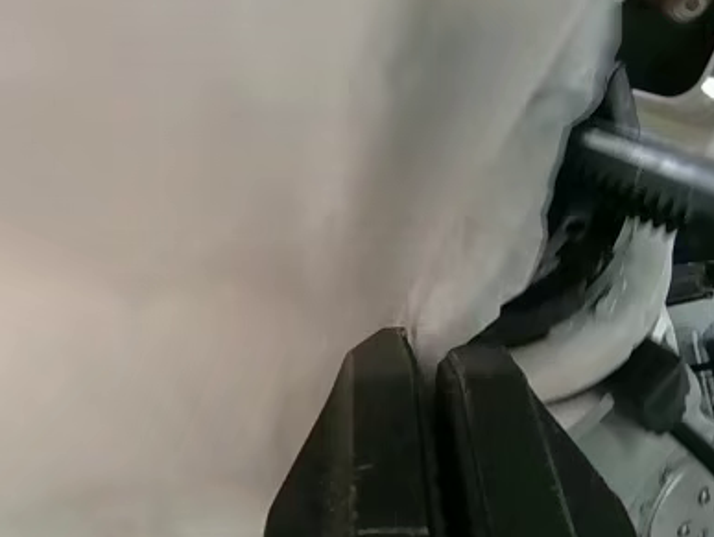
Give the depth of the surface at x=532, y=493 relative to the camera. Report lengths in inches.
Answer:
2.5 inches
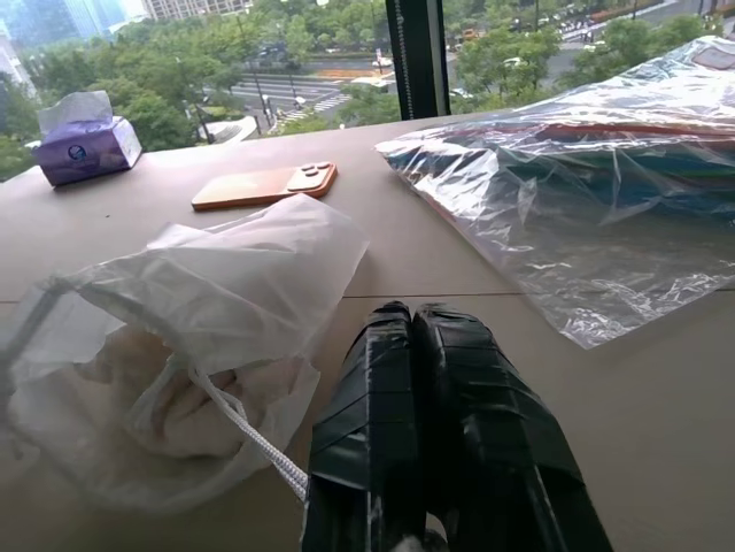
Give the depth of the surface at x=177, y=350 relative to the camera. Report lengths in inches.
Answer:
6.1 inches
